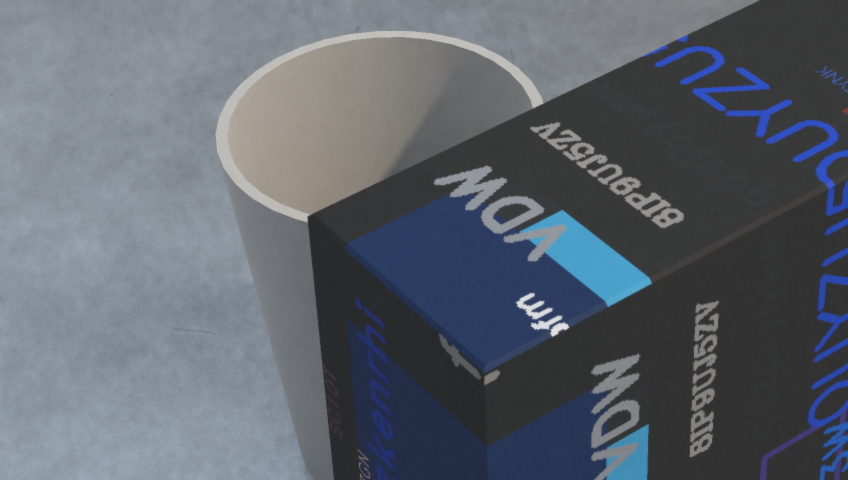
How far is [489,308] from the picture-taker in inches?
15.09

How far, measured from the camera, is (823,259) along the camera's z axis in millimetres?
416

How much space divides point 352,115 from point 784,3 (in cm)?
18.8

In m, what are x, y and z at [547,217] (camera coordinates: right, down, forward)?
(0.022, -0.004, 0.401)

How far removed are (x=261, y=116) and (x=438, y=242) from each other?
205 millimetres

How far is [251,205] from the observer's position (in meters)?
0.555

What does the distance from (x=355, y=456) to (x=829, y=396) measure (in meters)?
0.094

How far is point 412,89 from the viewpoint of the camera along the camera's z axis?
0.611 metres

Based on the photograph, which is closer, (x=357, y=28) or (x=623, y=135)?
(x=623, y=135)

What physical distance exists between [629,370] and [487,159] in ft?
0.160

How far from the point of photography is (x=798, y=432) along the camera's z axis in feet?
1.451

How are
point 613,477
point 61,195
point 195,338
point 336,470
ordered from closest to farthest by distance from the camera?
point 613,477 → point 336,470 → point 195,338 → point 61,195

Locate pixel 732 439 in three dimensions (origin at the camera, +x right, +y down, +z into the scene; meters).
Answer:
(0.059, 0.038, 0.429)

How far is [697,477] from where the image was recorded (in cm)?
42.8

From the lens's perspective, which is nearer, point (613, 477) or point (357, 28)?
point (613, 477)

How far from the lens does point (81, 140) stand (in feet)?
2.495

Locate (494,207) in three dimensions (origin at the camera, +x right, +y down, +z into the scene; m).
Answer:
(0.013, -0.006, 0.404)

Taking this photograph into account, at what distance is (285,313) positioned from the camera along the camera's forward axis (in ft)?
1.896

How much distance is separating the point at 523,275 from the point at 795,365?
0.069 meters

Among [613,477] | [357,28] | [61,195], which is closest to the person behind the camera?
[613,477]

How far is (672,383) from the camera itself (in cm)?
40.7

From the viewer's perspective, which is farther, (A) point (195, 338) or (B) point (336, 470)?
(A) point (195, 338)

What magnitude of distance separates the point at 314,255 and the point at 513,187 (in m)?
0.038
